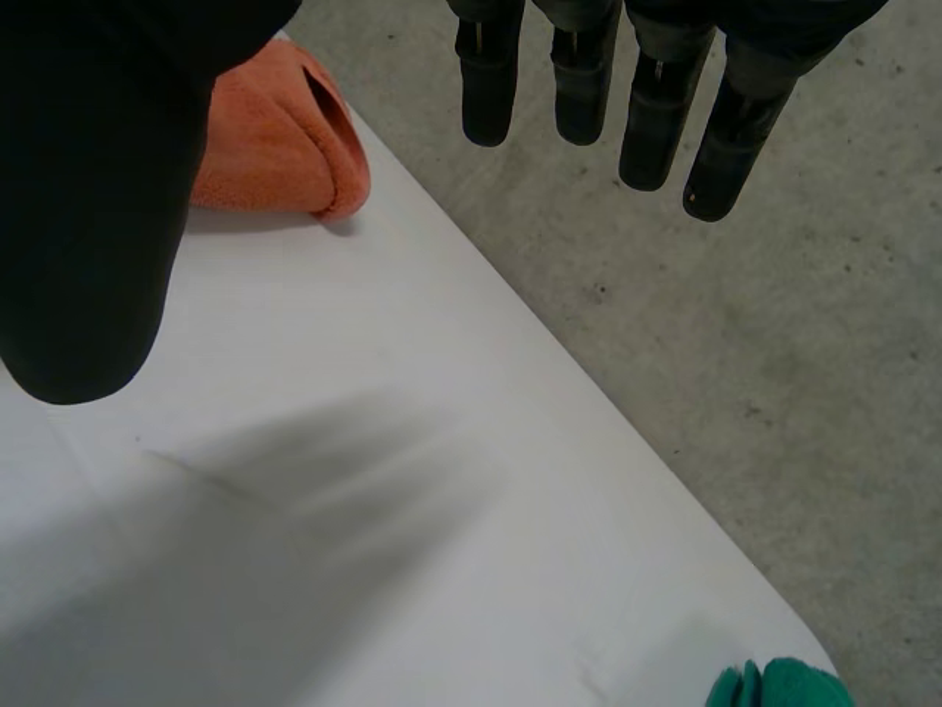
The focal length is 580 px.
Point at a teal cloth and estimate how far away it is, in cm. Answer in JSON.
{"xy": [789, 684], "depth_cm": 34.7}
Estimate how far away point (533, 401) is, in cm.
49.2
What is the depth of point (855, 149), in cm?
53.6
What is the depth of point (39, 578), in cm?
15.9
